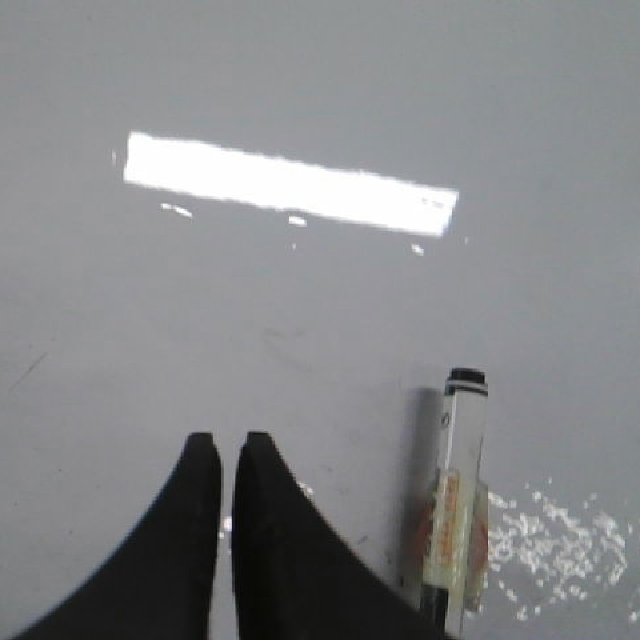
Sideways adjustment for the marker? No need to be exact.
Answer: 8 centimetres right
by how far is the marker above or below the gripper axis in the wrist cam image
No need to be exact.
Answer: 10 centimetres down
How far in front of the tool tip does the marker sit along the tool axis, ignoring sideways offset? No need to be exact.
Answer: 9 centimetres
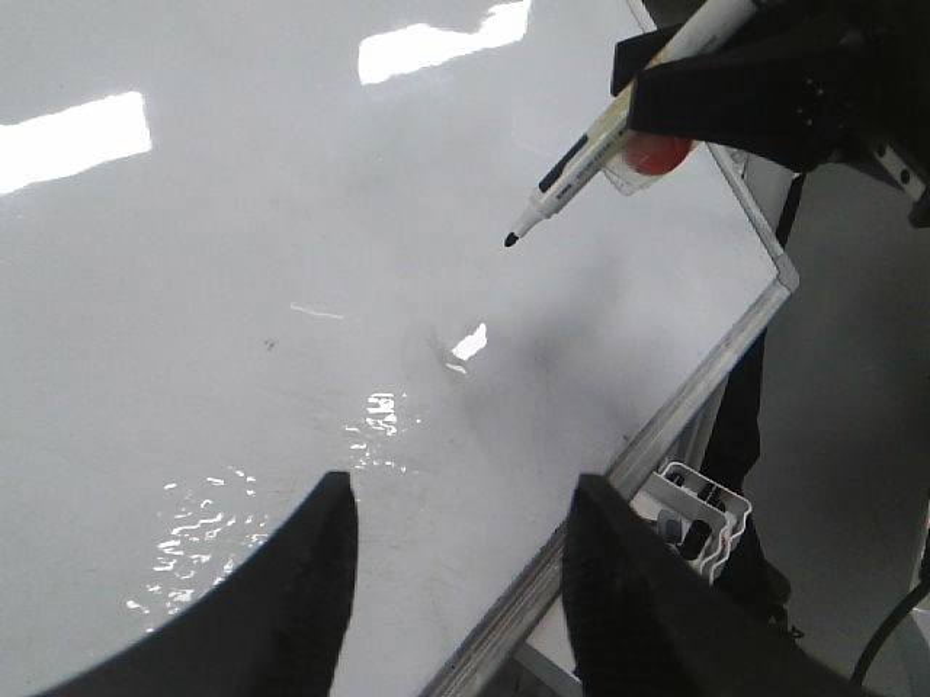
Sideways adjustment for the marker? No need to be exact.
Answer: 9 centimetres right
by how far is the marker above or below the gripper axis in the wrist cam image
No need to be exact.
Answer: 8 centimetres up
How far in front of the tool tip does the marker sit along the tool axis, ignoring sideways offset? No need to be exact.
Answer: 17 centimetres
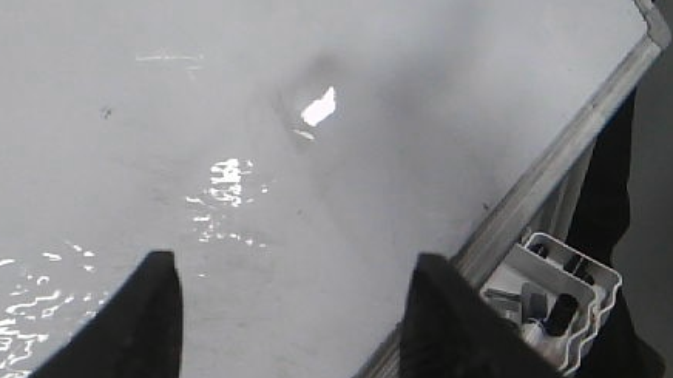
Sideways adjustment for the whiteboard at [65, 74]? No need to be exact.
Answer: 8 centimetres left
How far in front of the tool tip does the whiteboard sit along the tool axis, ignoring sideways offset? No need to be exact.
Answer: 17 centimetres
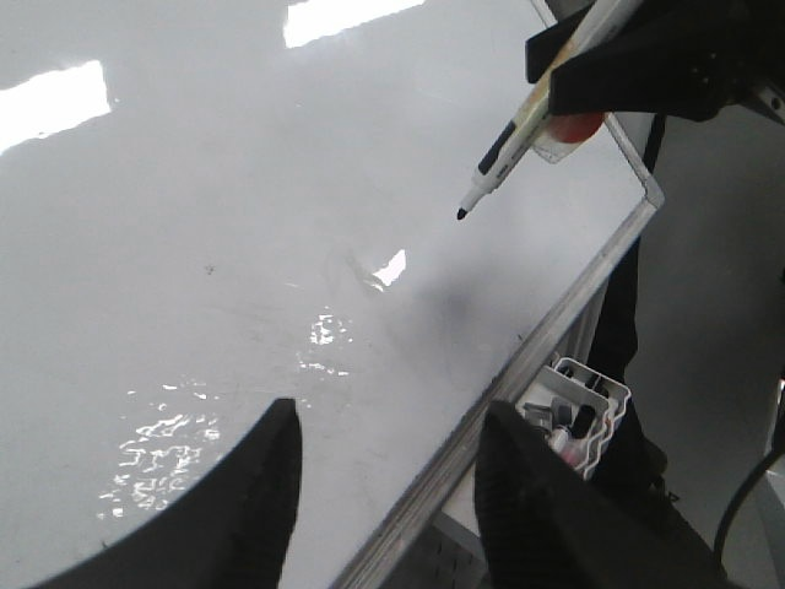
Sideways adjustment for the marker? No need to be exact.
Answer: 9 centimetres right
How far in front of the tool tip does the marker sit along the tool axis, ignoring sideways offset? No need to be exact.
Answer: 16 centimetres
